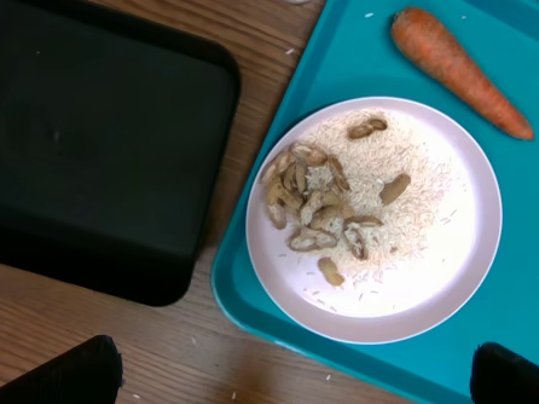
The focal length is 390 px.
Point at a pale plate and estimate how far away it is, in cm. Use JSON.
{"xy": [429, 294], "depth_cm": 31.3}
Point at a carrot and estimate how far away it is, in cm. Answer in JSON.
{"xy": [426, 42], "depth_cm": 25.0}
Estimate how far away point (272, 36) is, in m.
0.28
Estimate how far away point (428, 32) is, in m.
0.25
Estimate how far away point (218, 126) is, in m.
0.29
